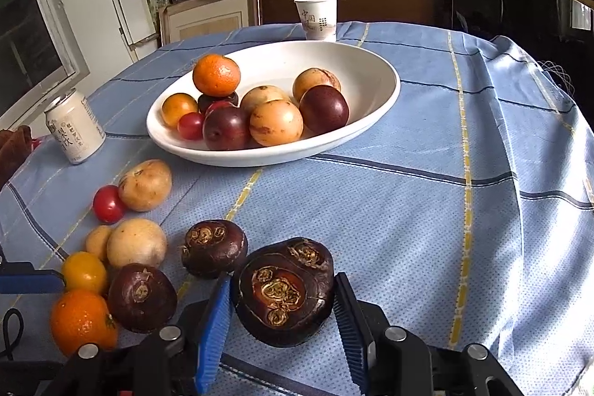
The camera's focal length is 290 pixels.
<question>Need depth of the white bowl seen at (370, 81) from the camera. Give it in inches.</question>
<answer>10.7 in.</answer>
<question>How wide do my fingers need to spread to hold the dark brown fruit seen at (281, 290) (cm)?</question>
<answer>4.0 cm.</answer>
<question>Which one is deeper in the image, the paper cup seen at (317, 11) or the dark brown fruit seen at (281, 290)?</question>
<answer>The paper cup.</answer>
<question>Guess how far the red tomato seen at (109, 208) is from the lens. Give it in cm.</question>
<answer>19.9 cm.</answer>
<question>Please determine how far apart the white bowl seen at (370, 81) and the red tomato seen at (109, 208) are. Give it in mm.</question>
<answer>279 mm.</answer>
